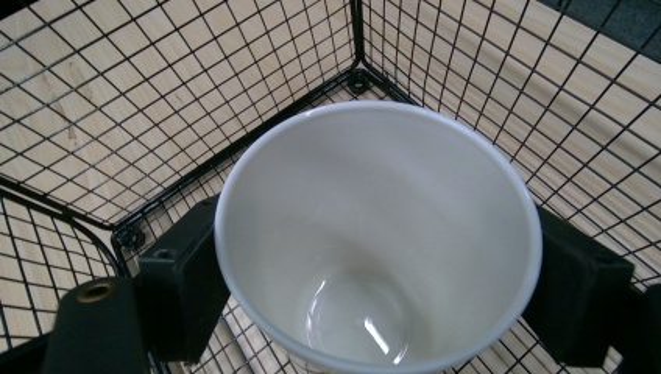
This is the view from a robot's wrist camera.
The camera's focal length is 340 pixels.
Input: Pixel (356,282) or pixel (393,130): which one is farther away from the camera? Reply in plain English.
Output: Of pixel (356,282) and pixel (393,130), the one farther from the camera is pixel (356,282).
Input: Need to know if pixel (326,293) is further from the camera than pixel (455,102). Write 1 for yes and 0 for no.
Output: 0
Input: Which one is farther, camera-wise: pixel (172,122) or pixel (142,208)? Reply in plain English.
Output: In this photo, of pixel (172,122) and pixel (142,208), the more distant one is pixel (172,122).
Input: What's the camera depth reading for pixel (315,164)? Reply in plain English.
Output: From the lens, pixel (315,164) is about 4 inches away.
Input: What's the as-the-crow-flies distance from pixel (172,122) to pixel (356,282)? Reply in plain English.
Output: Taking depth into account, pixel (172,122) and pixel (356,282) are 8 inches apart.
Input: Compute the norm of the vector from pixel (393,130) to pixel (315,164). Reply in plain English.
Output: Pixel (393,130) and pixel (315,164) sit about 1 inch from each other.
